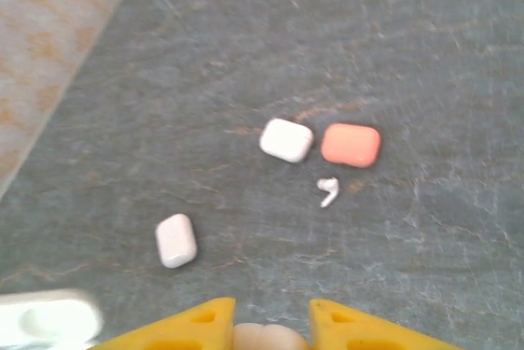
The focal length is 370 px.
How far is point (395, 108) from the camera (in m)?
0.40
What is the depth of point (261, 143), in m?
0.43
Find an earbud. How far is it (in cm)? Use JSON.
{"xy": [332, 187], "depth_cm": 38.4}
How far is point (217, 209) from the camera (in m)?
0.43
